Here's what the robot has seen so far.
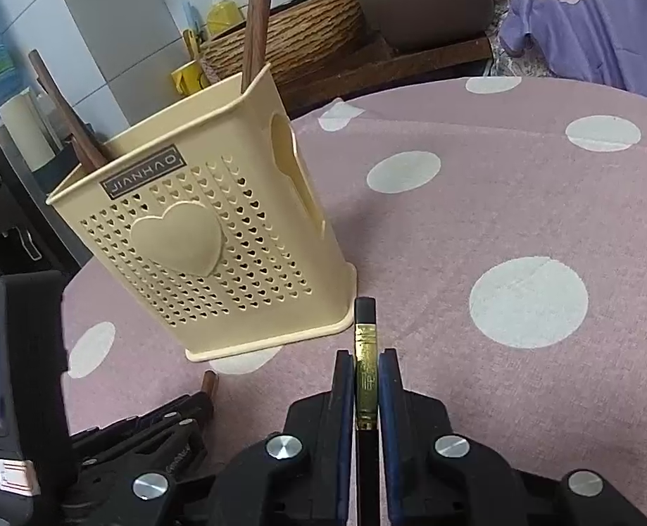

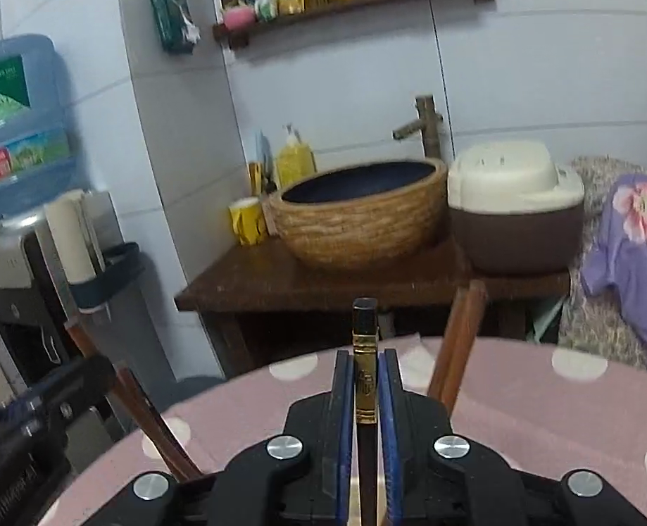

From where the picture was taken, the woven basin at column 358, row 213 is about 74.6 cm away.
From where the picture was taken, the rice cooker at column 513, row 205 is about 59.5 cm away.
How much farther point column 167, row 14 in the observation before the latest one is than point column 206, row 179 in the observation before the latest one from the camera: 87.4 cm.
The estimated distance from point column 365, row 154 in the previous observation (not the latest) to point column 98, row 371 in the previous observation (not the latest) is 33.5 cm.
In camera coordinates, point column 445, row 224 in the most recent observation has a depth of 89.8 cm.
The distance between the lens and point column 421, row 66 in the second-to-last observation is 68.1 cm.
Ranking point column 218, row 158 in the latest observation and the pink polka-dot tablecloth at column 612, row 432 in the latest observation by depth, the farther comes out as point column 218, row 158 in the latest observation.
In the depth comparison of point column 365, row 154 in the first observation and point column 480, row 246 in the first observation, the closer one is point column 480, row 246 in the first observation.
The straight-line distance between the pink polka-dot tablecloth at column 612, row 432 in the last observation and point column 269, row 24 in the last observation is 109.2 cm.
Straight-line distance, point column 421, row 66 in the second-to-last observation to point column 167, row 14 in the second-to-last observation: 85.0 cm.
